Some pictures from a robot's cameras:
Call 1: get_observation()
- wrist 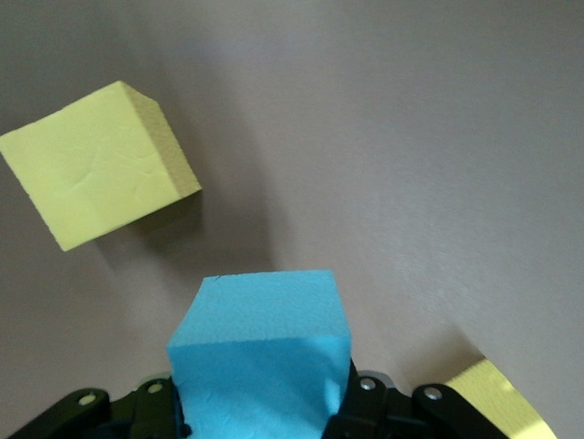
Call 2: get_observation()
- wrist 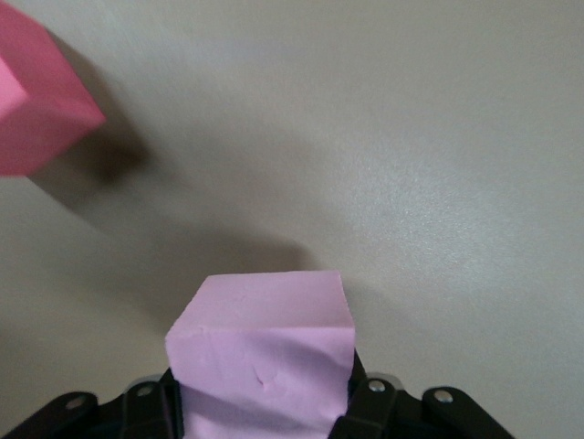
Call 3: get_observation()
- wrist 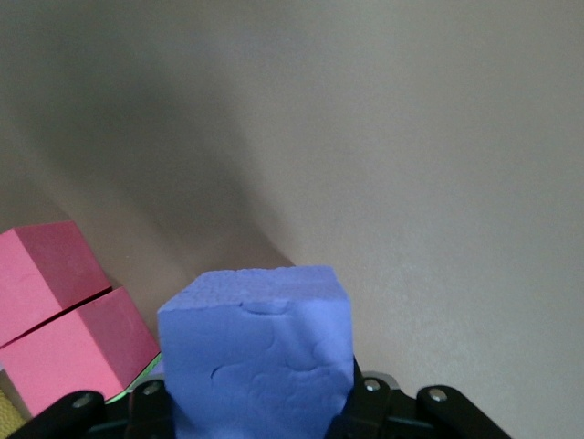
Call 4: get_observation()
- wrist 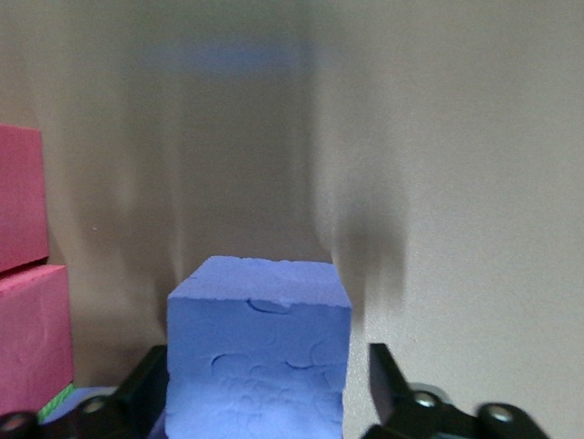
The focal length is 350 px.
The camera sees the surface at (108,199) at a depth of seventeen centimetres.
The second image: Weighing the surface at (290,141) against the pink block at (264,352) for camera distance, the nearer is the pink block at (264,352).
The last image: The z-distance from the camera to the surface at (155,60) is sixteen centimetres.
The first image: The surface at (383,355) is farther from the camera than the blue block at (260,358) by fourteen centimetres.
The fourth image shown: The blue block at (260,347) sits twelve centimetres from the camera.
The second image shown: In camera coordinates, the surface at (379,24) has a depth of nineteen centimetres.
